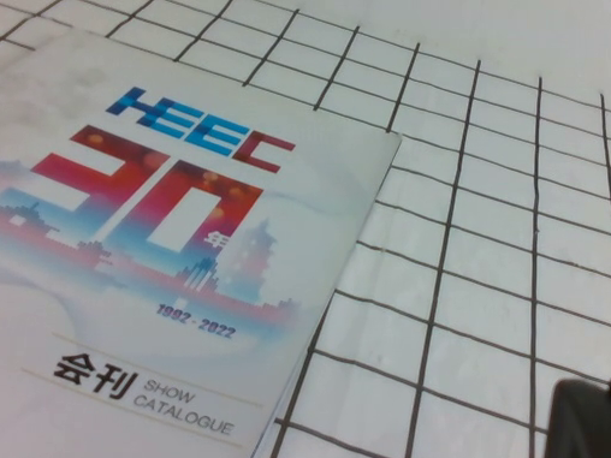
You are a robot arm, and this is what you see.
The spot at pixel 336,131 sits forty-two centimetres from the camera.
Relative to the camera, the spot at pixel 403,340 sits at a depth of thirty-two centimetres.
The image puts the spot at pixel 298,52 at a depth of fifty-two centimetres.
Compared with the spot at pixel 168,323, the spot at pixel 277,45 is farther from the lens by twenty-three centimetres.
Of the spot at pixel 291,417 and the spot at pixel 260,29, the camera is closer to the spot at pixel 291,417.
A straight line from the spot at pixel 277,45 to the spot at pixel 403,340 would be twenty-seven centimetres long.
